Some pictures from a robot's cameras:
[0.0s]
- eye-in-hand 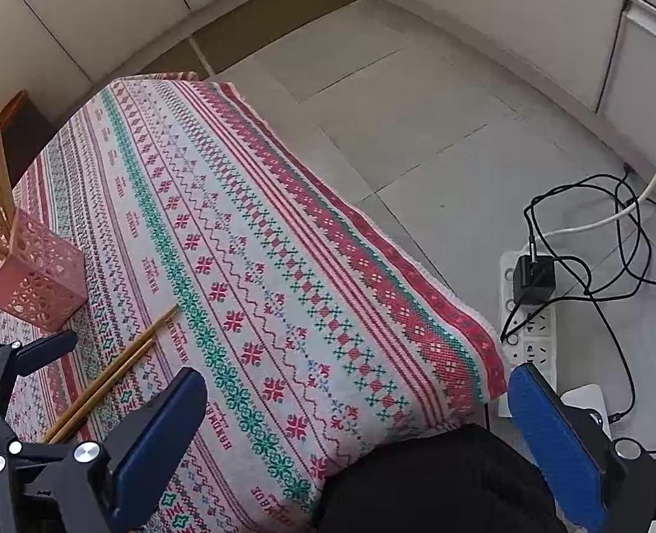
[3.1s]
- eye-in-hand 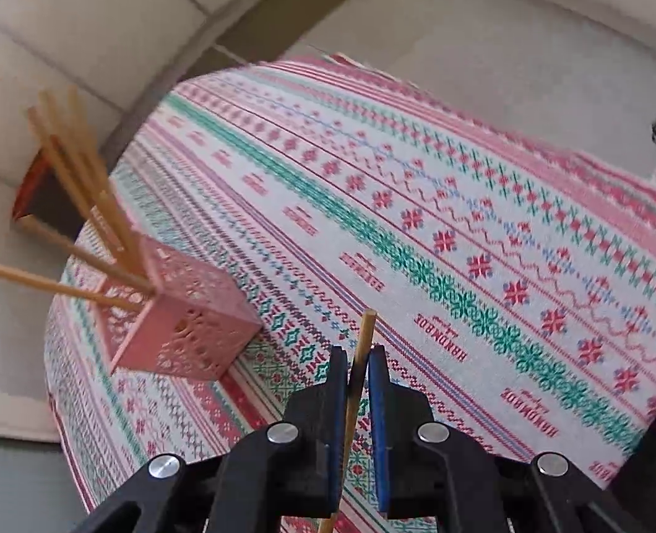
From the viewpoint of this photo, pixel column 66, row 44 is 75.7cm away.
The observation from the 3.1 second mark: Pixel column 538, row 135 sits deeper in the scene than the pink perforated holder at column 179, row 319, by 25.5cm.
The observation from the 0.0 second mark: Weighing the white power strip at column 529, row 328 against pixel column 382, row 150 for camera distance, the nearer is the white power strip at column 529, row 328.
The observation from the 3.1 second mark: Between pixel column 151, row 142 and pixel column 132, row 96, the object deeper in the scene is pixel column 132, row 96.
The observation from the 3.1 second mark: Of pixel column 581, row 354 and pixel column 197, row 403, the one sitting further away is pixel column 197, row 403.
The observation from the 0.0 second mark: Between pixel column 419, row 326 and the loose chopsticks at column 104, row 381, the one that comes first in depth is pixel column 419, row 326.
